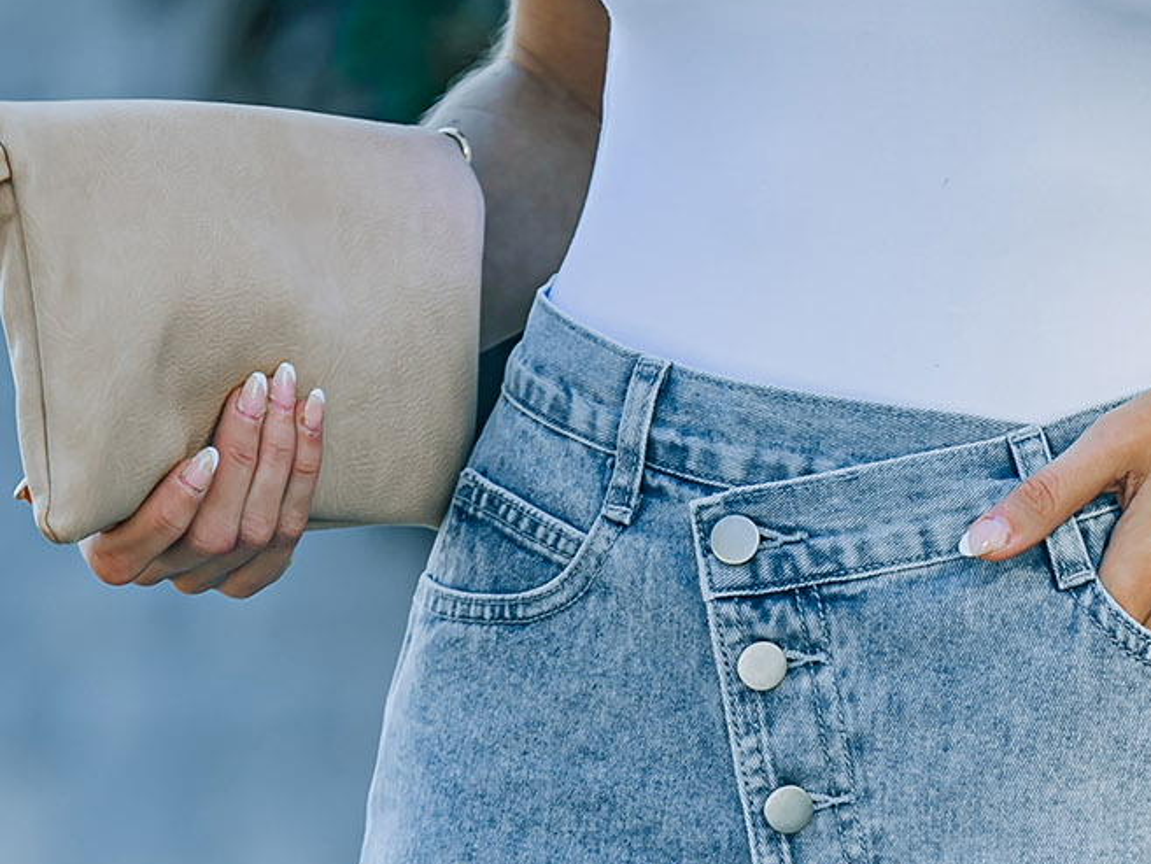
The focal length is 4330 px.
(1) Range to the belt loop located at (635, 435) in feet?
Solution: 4.9 feet
(2) Looking at this picture, how long is the belt loop located at (635, 435) in feet?
Solution: 0.2 feet
